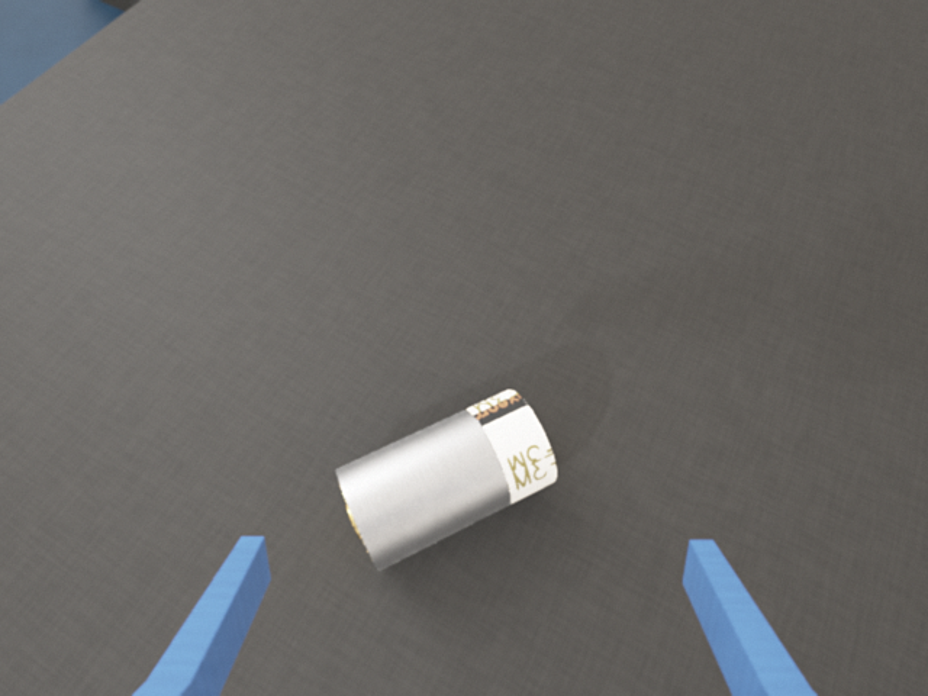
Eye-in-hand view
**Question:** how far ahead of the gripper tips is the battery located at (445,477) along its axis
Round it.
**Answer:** 6 cm from the fingertips.

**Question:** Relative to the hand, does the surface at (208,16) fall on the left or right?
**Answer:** left

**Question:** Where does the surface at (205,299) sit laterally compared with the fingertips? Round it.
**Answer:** Close to 11 cm left.

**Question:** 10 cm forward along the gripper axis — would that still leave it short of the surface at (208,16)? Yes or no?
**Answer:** Yes.

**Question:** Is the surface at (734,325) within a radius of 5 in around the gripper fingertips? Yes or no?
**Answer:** No.

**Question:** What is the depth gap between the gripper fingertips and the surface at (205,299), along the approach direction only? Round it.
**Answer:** 14 cm from the fingertips.

